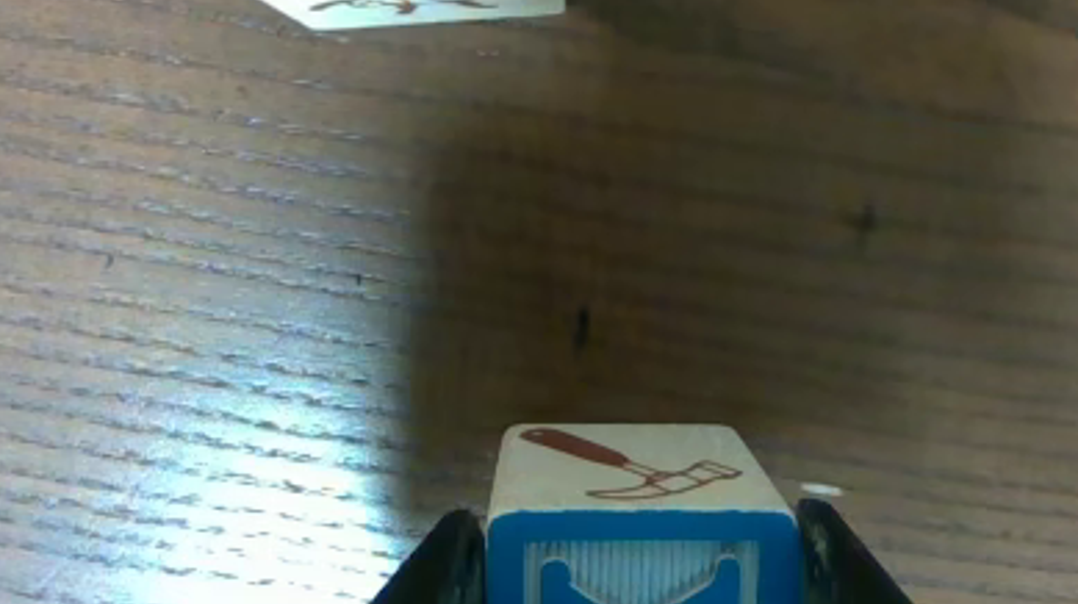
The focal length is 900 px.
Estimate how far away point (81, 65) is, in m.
0.108
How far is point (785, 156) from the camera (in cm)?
11.5
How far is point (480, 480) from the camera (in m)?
0.115
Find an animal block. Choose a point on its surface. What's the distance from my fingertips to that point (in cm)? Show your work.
Where the fingertips would meet: at (621, 586), depth ≈ 9.5 cm
Animal block: at (641, 538), depth ≈ 8.1 cm
Forward = object depth - fingertip depth = 8.1 - 9.5 = -1.4 cm
Right of the fingertips ≈ 0.2 cm
Down from the fingertips ≈ -0.9 cm
Distance = √(forward² + right² + down²) = √((-1.4)² + 0.2² + (-0.9)²) = 1.7 cm
